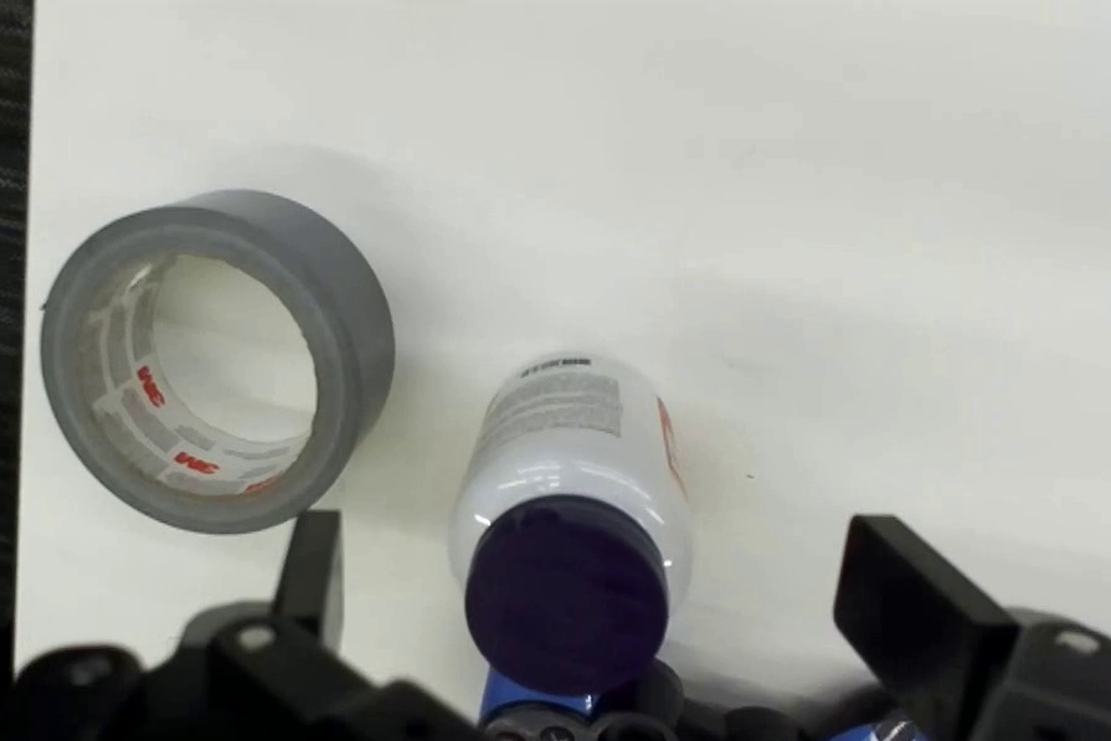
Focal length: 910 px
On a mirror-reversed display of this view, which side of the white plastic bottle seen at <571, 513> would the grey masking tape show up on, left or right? Right
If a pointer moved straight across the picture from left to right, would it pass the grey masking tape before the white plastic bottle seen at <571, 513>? Yes
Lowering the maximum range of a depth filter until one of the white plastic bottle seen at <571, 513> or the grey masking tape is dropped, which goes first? The grey masking tape
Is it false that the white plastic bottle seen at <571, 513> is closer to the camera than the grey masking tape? No
